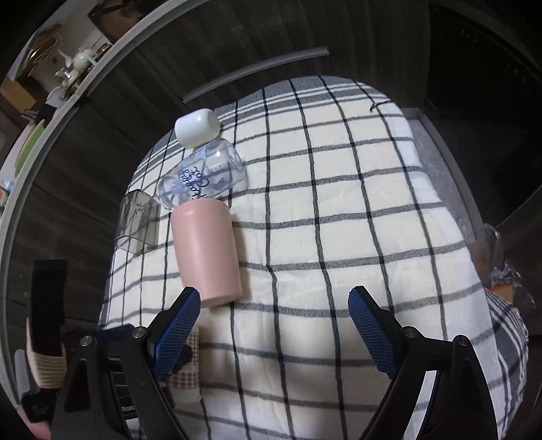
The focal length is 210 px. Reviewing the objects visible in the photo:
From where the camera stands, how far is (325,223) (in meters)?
0.23

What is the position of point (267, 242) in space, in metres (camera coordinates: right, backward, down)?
(-0.008, -0.246, 0.011)

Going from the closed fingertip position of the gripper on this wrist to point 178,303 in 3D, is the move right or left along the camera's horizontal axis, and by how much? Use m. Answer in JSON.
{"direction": "left", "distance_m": 0.050}

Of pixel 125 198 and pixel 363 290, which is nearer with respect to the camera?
pixel 363 290

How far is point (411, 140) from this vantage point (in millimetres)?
229

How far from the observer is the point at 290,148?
0.945 ft

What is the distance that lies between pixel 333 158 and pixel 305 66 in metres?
0.59

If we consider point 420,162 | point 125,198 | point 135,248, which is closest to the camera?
point 420,162

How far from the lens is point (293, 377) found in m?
0.18

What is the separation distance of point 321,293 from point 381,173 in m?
0.16

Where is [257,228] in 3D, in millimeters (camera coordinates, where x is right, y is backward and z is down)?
(-21, -258, -6)

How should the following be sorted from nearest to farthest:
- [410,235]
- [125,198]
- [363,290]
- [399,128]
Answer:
[363,290] → [410,235] → [399,128] → [125,198]

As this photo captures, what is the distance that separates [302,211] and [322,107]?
0.658 ft

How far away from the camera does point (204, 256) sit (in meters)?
0.20

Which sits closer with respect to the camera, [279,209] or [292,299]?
[292,299]

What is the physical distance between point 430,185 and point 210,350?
338mm

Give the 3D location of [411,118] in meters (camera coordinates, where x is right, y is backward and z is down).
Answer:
(0.658, -0.735, -0.552)

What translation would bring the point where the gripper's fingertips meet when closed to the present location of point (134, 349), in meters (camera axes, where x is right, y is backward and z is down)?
(-0.054, 0.072, 0.008)

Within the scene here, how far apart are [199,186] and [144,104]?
770mm

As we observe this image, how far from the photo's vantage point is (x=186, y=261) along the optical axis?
20.1 cm

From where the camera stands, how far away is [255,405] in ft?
0.57

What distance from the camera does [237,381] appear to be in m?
0.19

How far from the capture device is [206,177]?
0.24 metres

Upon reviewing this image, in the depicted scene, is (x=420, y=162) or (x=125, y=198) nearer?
(x=420, y=162)

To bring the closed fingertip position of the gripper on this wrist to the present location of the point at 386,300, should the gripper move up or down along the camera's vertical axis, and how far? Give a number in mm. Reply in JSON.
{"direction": "down", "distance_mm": 30}

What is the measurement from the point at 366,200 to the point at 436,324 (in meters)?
0.16

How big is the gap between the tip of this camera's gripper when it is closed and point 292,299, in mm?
91
